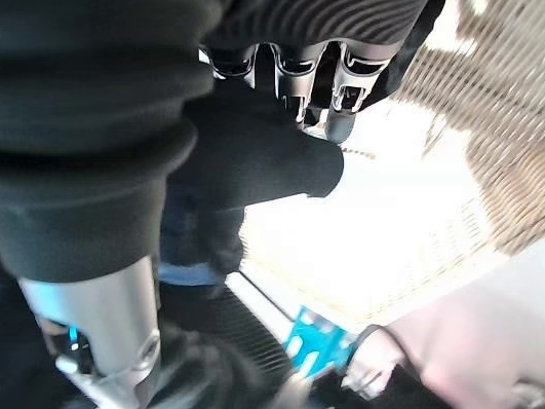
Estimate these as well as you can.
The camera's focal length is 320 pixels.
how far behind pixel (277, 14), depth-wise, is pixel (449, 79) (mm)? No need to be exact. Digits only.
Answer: 253
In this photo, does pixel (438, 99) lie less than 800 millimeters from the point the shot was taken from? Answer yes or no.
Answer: yes
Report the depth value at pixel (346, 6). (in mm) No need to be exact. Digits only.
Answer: 85
